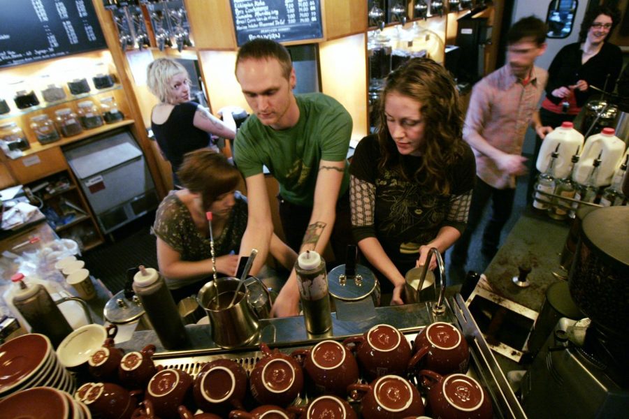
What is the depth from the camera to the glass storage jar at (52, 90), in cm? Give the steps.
Edges: (47, 73), (47, 103)
Real span across the line of sight ≈ 28.0 cm
Span in the image = 103 - 73 = 30 px
Focal length ≈ 360 px
Distance = focal length · real span / span in the image = 360 · 28.0 / 30 = 336.0 cm
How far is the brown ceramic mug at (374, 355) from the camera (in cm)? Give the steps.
Edges: (359, 368), (410, 344)
Real span across the line of sight ≈ 12.0 cm
Span in the image = √((410 - 359)² + (368 - 344)²) = 56 px
Distance = focal length · real span / span in the image = 360 · 12.0 / 56 = 77.1 cm
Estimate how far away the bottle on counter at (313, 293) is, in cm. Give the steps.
Edges: (307, 250), (320, 335)
Real span across the line of sight ≈ 20.3 cm
Span in the image = √((320 - 307)² + (335 - 250)²) = 86 px
Distance = focal length · real span / span in the image = 360 · 20.3 / 86 = 85.0 cm
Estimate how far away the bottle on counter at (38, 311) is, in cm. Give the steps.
Edges: (13, 276), (61, 342)
Real span across the line of sight ≈ 20.2 cm
Span in the image = √((61 - 13)² + (342 - 276)²) = 82 px
Distance = focal length · real span / span in the image = 360 · 20.2 / 82 = 88.7 cm
